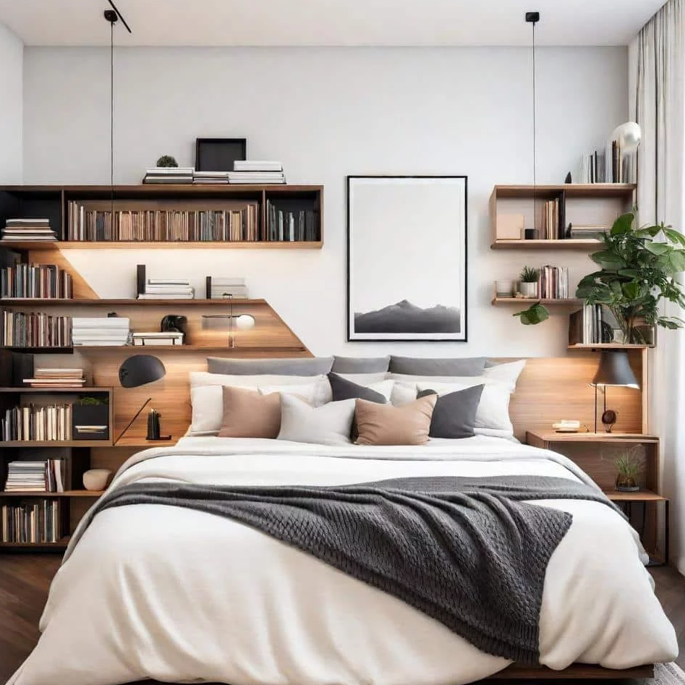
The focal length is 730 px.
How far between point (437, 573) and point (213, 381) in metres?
2.28

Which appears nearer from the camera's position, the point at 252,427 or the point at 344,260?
the point at 252,427

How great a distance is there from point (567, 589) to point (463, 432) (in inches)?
62.3

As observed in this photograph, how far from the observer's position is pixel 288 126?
466 centimetres

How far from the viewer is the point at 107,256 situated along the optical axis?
4.64m

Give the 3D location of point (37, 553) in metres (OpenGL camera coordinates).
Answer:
(-1.78, -1.23, -4.26)

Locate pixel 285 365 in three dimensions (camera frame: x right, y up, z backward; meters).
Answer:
(-0.35, -0.14, -4.43)

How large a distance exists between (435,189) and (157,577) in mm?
3103

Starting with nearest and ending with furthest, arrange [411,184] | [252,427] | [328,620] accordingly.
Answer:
[328,620] → [252,427] → [411,184]

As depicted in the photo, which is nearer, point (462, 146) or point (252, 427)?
point (252, 427)

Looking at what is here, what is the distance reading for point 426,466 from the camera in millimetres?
3115

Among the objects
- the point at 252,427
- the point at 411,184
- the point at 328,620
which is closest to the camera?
the point at 328,620

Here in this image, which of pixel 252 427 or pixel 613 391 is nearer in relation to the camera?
pixel 252 427

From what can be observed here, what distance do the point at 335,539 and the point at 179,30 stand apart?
11.1 ft

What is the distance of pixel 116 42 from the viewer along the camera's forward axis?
15.1ft

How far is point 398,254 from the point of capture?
4.65m

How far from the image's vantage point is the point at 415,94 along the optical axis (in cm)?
466

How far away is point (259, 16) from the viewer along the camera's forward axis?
4228mm

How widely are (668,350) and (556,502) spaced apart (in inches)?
71.4

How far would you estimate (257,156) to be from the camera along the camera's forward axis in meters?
4.65

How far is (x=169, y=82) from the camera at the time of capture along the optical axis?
15.3 feet

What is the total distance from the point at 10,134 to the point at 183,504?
3058 mm

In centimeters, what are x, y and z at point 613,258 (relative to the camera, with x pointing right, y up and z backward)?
(154, 48, -415)
